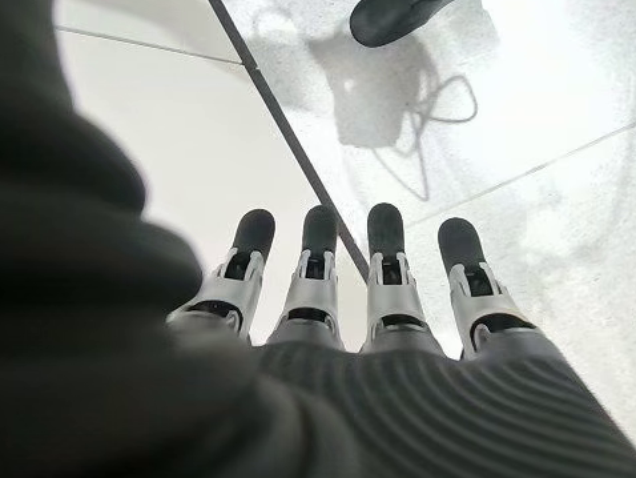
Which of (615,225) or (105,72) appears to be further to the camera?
(615,225)

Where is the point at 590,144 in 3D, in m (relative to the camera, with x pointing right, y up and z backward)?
(0.328, 0.114, -0.476)

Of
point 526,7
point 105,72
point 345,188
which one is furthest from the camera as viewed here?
point 345,188

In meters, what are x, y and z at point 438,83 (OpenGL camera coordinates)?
(0.156, 0.202, -0.509)

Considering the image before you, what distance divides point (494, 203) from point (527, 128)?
101 mm

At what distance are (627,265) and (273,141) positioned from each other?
1.535 feet

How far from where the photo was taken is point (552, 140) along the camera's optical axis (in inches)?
19.19

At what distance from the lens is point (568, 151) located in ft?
1.590

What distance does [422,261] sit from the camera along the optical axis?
581mm

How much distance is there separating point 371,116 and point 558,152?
0.238 m

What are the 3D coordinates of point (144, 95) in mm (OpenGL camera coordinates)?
(-139, 115, -315)

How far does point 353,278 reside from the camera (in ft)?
1.663

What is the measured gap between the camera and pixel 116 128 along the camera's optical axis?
27.6 centimetres

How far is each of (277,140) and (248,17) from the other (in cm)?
21.1

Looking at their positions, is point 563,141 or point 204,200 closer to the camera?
point 204,200

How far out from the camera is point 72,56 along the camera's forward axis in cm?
26.9

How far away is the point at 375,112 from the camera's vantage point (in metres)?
0.543

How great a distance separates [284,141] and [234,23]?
0.210 meters

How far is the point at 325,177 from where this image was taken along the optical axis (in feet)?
1.914

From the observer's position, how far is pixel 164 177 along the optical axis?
0.296 metres

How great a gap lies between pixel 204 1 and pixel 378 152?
28.6 cm

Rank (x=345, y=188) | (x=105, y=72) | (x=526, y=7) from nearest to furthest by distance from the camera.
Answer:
(x=105, y=72)
(x=526, y=7)
(x=345, y=188)

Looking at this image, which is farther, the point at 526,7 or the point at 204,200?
the point at 526,7
